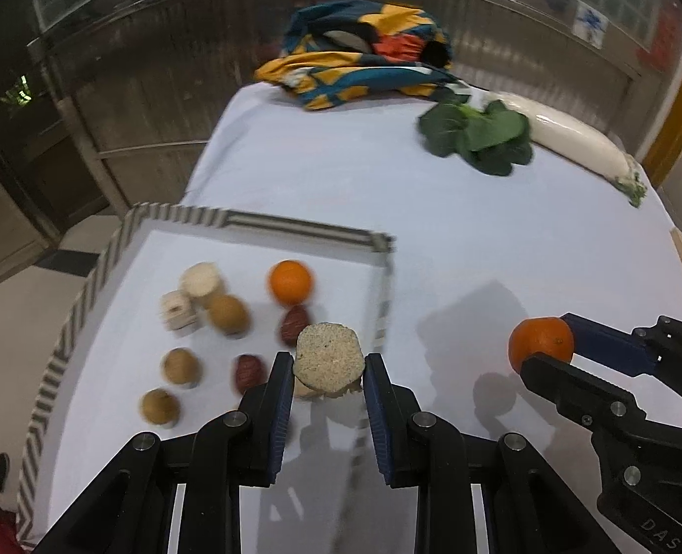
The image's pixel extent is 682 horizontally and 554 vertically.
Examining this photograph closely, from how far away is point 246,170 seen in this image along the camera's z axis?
0.298 meters

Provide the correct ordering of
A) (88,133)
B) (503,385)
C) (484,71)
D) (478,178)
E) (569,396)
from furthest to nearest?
(88,133) → (484,71) → (478,178) → (503,385) → (569,396)

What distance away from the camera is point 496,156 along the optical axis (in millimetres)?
322

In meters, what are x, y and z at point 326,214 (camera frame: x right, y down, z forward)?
(-0.012, -0.055, 0.265)

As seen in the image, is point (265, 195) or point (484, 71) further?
point (484, 71)

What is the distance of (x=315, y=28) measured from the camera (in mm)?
389

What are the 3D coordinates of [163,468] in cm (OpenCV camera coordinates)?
(-4.5, 4.9, 5.7)

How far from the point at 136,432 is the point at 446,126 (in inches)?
16.58

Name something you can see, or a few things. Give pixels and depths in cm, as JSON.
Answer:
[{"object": "striped tray", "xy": [167, 217], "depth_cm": 23.3}, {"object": "beige chunk", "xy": [328, 360], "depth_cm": 11.3}]

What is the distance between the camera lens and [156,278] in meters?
0.222

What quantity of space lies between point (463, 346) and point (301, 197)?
0.190 m

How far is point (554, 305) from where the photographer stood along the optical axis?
0.734 ft

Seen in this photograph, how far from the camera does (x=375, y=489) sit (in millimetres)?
151

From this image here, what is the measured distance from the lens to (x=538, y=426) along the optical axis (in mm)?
169

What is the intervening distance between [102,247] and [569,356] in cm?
172.4

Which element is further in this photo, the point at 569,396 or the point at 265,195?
the point at 265,195

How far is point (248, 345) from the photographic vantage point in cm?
19.7

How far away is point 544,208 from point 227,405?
367 mm
